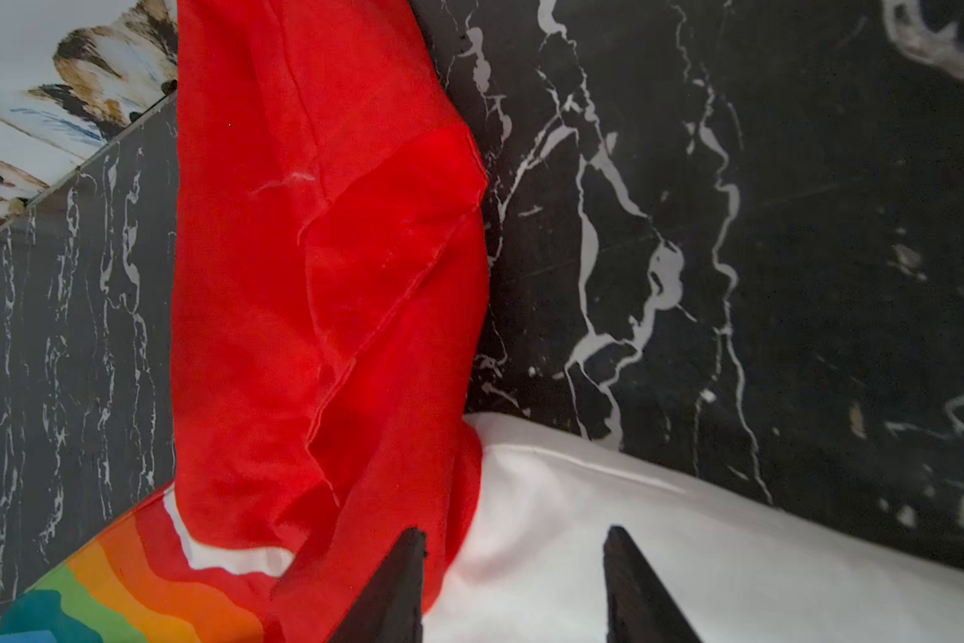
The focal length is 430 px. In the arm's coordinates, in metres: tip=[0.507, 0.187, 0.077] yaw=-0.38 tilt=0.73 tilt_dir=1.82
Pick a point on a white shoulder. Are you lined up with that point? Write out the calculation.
White shoulder: at (582, 499)
Going straight down, the gripper lands at: (588, 489)
Offset right in the image ≈ -0.002 m
Offset up in the image ≈ -0.004 m
Image right, in the arm's axes = (cos(yaw), sin(yaw)) = (cos(-0.38), sin(-0.38)) = (0.929, -0.371)
Image up, in the arm's axes = (-sin(yaw), cos(yaw)) = (0.371, 0.929)
Move = offset right · image right + offset up · image up = -0.002 · (0.929, -0.371) + (-0.004) · (0.371, 0.929) = (-0.003, -0.003) m
Target = tip + move = (0.507, 0.187) + (-0.003, -0.003) = (0.504, 0.184) m
Distance to move = √((-0.003)² + (-0.003)²) = 0.004 m
Lined up (within 0.02 m)? 0.004 < 0.02, so yes
